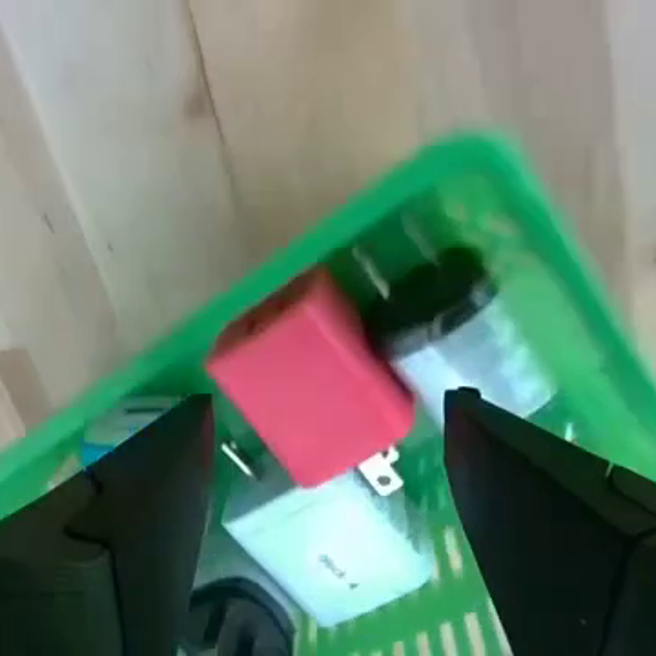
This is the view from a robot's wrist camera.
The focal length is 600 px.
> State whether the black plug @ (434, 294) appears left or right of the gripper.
The answer is right.
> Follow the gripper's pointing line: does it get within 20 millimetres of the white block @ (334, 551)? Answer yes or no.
No
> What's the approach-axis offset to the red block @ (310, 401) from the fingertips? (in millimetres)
19 millimetres ahead.
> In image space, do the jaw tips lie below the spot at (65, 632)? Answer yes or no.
No.
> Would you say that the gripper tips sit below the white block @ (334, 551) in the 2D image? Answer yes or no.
No.
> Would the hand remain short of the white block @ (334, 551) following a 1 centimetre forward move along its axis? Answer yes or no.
Yes
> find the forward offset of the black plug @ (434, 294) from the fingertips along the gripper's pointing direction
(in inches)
1.2 inches in the pointing direction.
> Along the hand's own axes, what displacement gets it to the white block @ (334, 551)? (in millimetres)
You'd move 2 millimetres right, 53 millimetres down and 27 millimetres forward.
